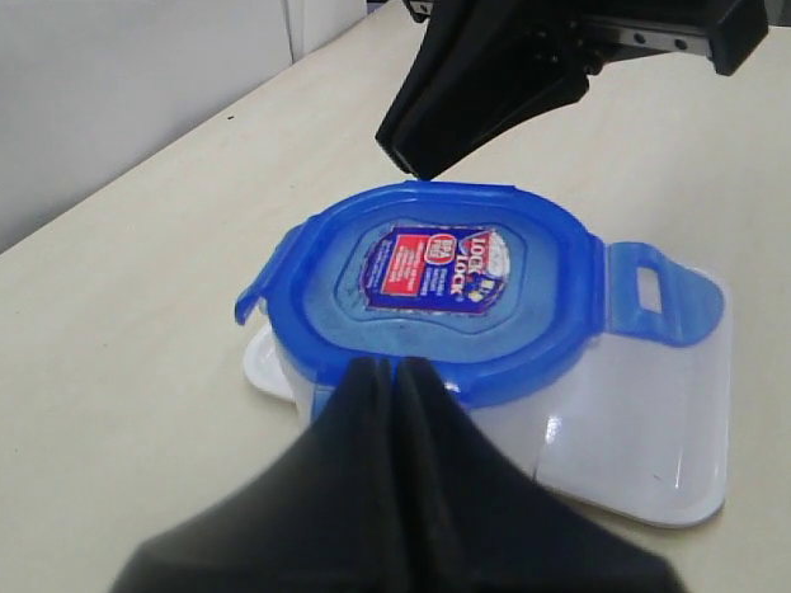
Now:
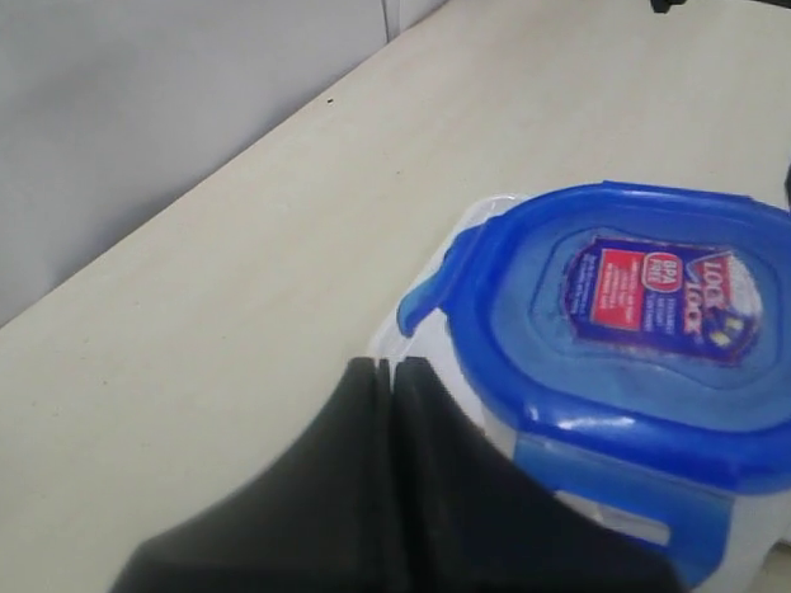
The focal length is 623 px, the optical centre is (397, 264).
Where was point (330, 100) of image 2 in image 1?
[231, 117]
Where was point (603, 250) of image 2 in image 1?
[398, 236]
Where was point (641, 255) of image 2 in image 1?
[427, 238]
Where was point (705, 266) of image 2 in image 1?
[473, 241]
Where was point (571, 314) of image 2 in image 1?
[367, 288]
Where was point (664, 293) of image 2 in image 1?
[439, 266]
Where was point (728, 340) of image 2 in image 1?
[480, 297]
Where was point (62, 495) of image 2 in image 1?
out of view
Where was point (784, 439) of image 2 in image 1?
[502, 366]
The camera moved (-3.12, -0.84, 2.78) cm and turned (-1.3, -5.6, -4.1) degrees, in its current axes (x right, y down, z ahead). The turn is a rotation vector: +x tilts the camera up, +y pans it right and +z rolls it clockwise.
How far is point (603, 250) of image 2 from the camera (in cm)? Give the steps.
Same point in image 1: (398, 236)
Lens distortion: small
Corrected for the turn = (398, 236) rotated by (1.3, 5.6, 4.1) degrees = (462, 224)
Parallax in x = 462 - 603 = -141 px
Pixels from centre = 462 - 397 = 65 px
Depth = (focal length * move right - pixels from centre * move ahead) / parallax = (623 * (-3.12) - 65 * 2.78) / (-141) = (-1943.76 - 180.7) / (-141) = -2124.46 / (-141) = 15.1 cm
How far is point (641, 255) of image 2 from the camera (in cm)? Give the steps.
Same point in image 1: (427, 238)
Lens distortion: small
Corrected for the turn = (427, 238) rotated by (1.3, 5.6, 4.1) degrees = (491, 228)
Parallax in x = 491 - 641 = -150 px
Pixels from centre = 491 - 397 = 94 px
Depth = (focal length * move right - pixels from centre * move ahead) / parallax = (623 * (-3.12) - 94 * 2.78) / (-150) = (-1943.76 - 261.32) / (-150) = -2205.08 / (-150) = 14.7 cm
